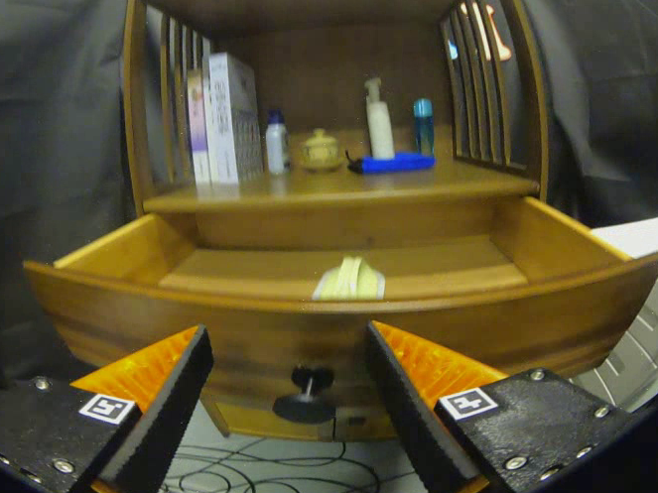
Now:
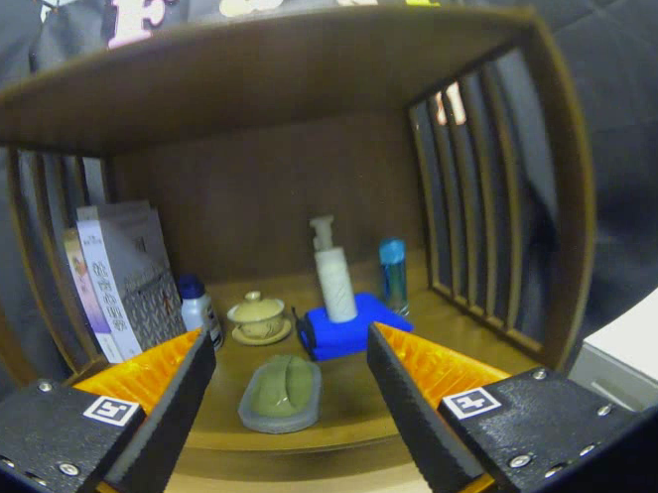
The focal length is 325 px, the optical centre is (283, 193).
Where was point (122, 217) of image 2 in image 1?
[237, 62]
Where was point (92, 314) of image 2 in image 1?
[196, 136]
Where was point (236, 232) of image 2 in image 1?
[310, 97]
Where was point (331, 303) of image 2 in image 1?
[376, 144]
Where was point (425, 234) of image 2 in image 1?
[451, 113]
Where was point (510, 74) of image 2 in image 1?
[543, 28]
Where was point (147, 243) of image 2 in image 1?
[248, 86]
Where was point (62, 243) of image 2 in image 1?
[186, 82]
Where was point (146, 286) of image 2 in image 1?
[244, 112]
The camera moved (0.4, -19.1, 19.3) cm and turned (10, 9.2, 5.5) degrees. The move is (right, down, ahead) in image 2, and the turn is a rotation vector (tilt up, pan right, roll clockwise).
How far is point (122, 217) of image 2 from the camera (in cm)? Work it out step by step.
In image 1: (237, 62)
Lens distortion: too large to triangulate
Depth by eye ~ 36.2 cm
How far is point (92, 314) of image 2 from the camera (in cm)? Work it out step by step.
In image 1: (196, 136)
Lens distortion: too large to triangulate
Depth by eye ~ 35.1 cm
